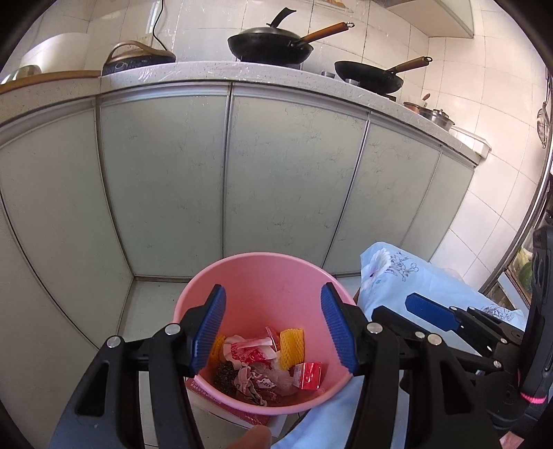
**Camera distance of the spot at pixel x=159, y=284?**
approx. 75.3 cm

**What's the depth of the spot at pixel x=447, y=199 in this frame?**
approx. 77.0 cm

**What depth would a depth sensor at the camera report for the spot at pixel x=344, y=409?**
approx. 14.7 cm

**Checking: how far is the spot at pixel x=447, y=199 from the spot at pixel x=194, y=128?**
approx. 108.6 cm

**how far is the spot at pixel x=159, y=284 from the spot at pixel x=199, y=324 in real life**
approx. 81.3 cm

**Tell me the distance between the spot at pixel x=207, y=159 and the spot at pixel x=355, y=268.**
approx. 76.3 cm

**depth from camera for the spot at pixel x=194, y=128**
approx. 46.2 cm

